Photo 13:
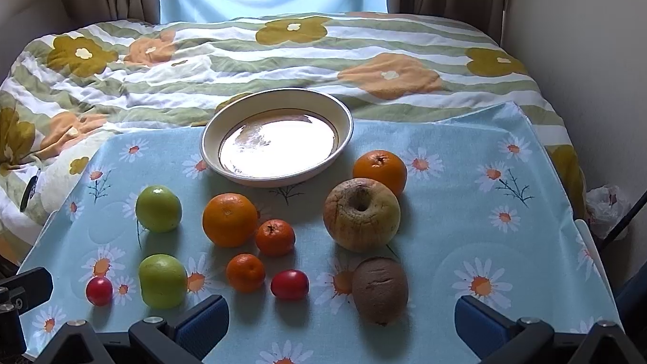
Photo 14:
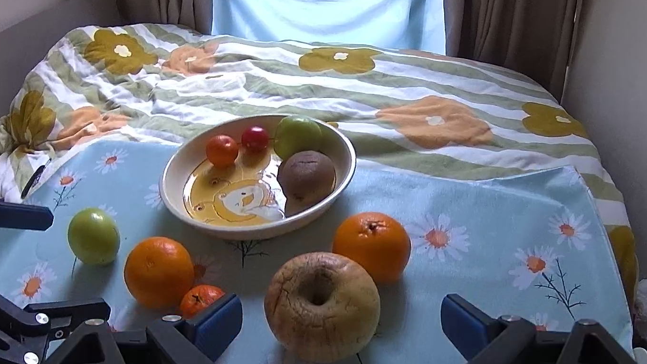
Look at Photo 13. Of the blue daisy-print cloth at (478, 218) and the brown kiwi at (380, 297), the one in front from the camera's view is the brown kiwi.
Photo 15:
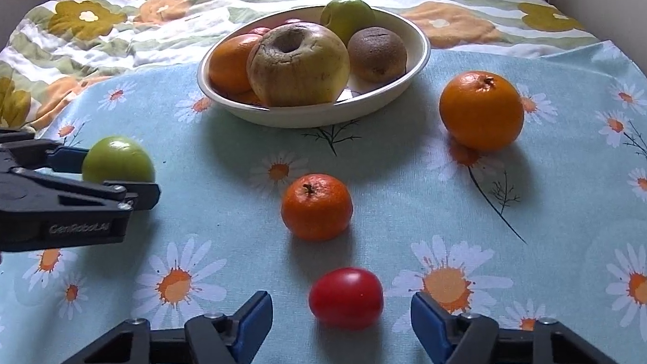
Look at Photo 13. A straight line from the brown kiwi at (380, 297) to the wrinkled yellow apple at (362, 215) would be 3.0 inches long.
